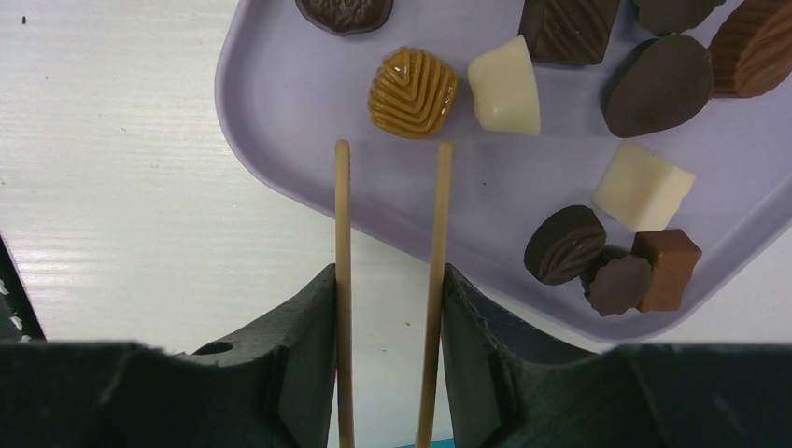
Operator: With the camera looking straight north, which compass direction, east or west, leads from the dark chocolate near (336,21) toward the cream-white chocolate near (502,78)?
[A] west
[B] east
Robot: B
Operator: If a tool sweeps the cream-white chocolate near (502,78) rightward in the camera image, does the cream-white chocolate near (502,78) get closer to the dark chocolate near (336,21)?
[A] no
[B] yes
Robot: A
